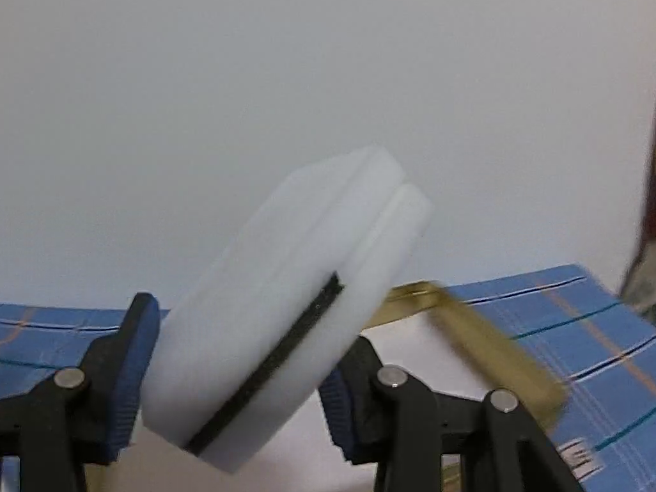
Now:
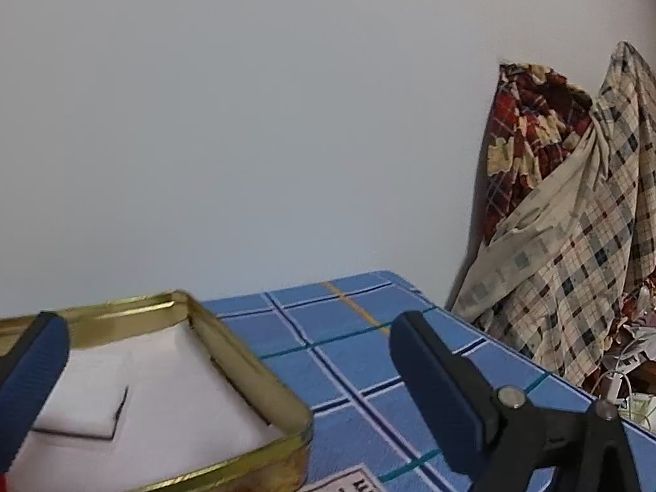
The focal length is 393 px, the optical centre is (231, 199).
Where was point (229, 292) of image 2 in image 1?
[450, 281]
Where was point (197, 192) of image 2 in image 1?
[435, 188]
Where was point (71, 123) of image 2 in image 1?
[323, 122]
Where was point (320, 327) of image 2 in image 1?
[531, 317]
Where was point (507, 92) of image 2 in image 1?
out of view
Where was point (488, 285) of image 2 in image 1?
[653, 283]
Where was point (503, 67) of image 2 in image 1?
out of view
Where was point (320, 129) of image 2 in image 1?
[533, 130]
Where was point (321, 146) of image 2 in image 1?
[534, 145]
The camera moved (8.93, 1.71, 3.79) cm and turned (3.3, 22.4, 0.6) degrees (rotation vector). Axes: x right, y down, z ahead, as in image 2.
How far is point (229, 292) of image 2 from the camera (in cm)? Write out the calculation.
Match in image 1: (450, 281)
Lens distortion: too large to triangulate
Estimated depth ≈ 42.6 cm
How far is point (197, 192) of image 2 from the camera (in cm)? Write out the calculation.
Match in image 1: (435, 188)
Lens distortion: too large to triangulate
Estimated depth ≈ 38.8 cm
